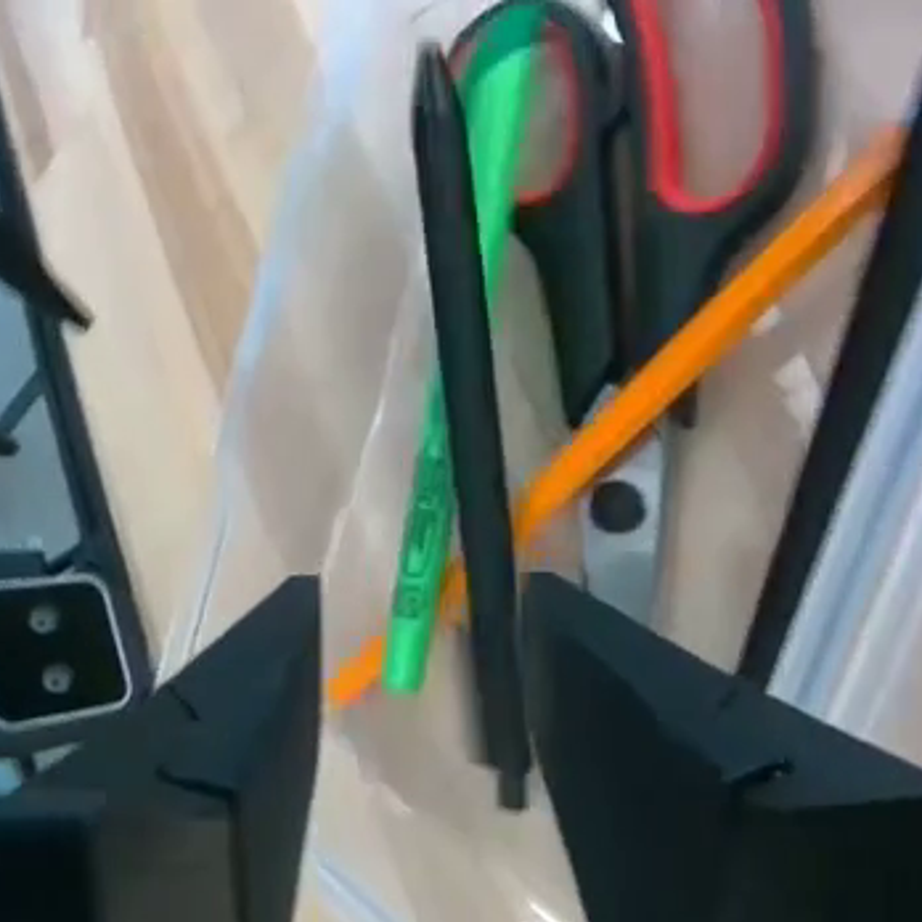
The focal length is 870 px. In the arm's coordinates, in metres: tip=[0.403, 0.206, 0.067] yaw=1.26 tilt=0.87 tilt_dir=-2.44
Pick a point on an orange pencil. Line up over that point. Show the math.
Orange pencil: pixel (857, 189)
Where the gripper would land: (693, 590)
Gap right in the picture: about 0.034 m
Gap up in the picture: about 0.064 m
Picture right, in the arm's axes = (cos(yaw), sin(yaw)) = (cos(1.26), sin(1.26)) = (0.306, 0.952)
Picture up, in the arm's axes = (-sin(yaw), cos(yaw)) = (-0.952, 0.306)
Move = gap right * picture right + gap up * picture up = 0.034 * (0.306, 0.952) + 0.064 * (-0.952, 0.306) = (-0.051, 0.052) m
New position = tip + move = (0.403, 0.206) + (-0.051, 0.052) = (0.352, 0.258) m
Distance to move = sqrt((-0.051)^2 + 0.052^2) = 0.073 m
Lined up to begin with (within 0.02 m)? 0.073 >= 0.02, so no
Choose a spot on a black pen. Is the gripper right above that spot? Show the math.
Black pen: pixel (441, 123)
Where the gripper would land: (693, 590)
Gap right in the picture: about -0.027 m
Gap up in the picture: about 0.085 m
Picture right, in the arm's axes = (cos(yaw), sin(yaw)) = (cos(1.26), sin(1.26)) = (0.306, 0.952)
Picture up, in the arm's axes = (-sin(yaw), cos(yaw)) = (-0.952, 0.306)
Move = gap right * picture right + gap up * picture up = -0.027 * (0.306, 0.952) + 0.085 * (-0.952, 0.306) = (-0.089, 0.000) m
New position = tip + move = (0.403, 0.206) + (-0.089, 0.000) = (0.314, 0.206) m
Distance to move = sqrt((-0.089)^2 + 0.000^2) = 0.089 m
Lined up (within 0.02 m)? 0.089 >= 0.02, so no
